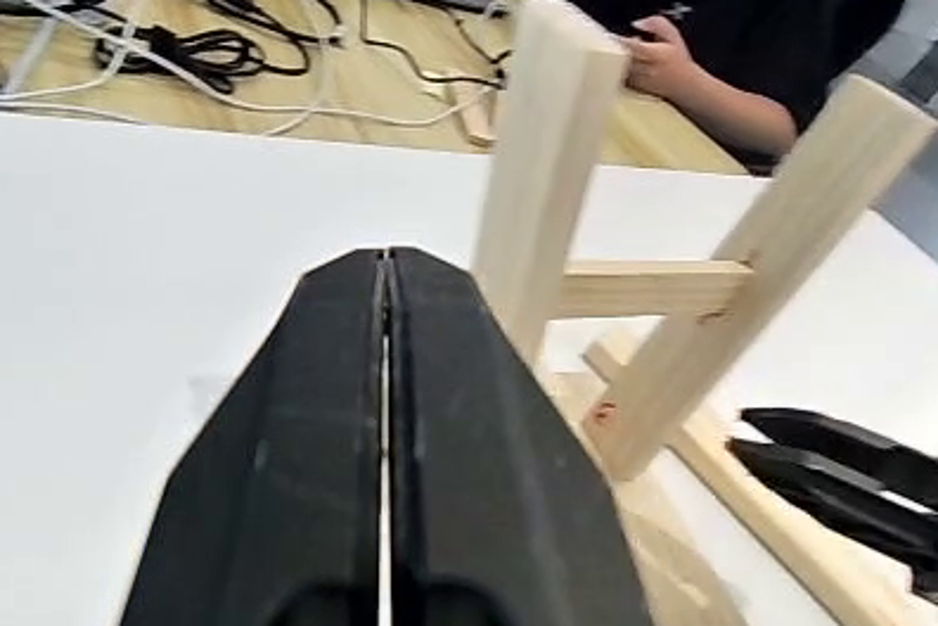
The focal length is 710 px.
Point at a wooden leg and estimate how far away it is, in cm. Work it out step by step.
Pixel: (553, 105)
Opposite edges: (490, 171), (583, 190)
Span in the image = √((583 - 490)² + (190 - 171)²) = 95 px
True span ≈ 3.0 cm
Depth = focal length × true span / span in the image = 710 × 3.0 / 95 = 22.4 cm
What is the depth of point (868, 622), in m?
0.377
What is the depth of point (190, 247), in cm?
41.2
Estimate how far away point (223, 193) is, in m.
0.458
